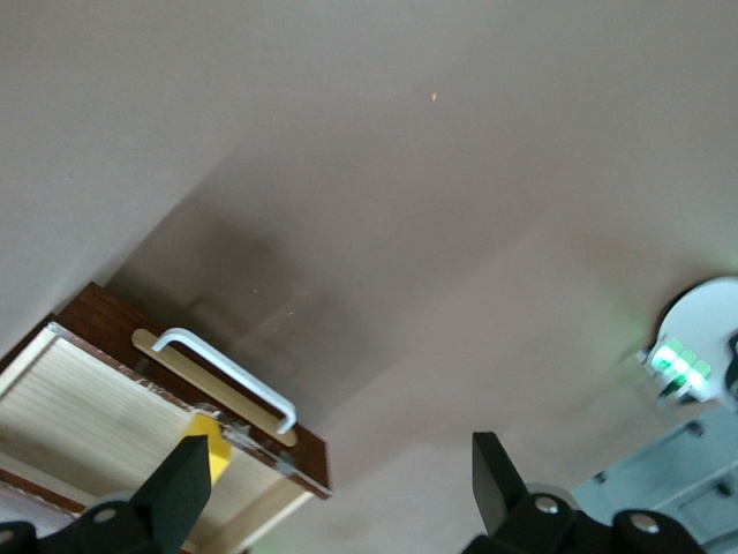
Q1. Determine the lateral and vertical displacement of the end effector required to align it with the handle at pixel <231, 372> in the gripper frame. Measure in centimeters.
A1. Left: 12.6 centimeters, down: 6.5 centimeters.

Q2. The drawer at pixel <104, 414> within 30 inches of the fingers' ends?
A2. Yes.

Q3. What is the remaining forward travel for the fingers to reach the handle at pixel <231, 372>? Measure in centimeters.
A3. 27.5 centimeters.

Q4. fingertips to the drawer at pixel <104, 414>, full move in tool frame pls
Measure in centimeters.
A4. Left: 27.7 centimeters, down: 12.5 centimeters, forward: 30.8 centimeters.

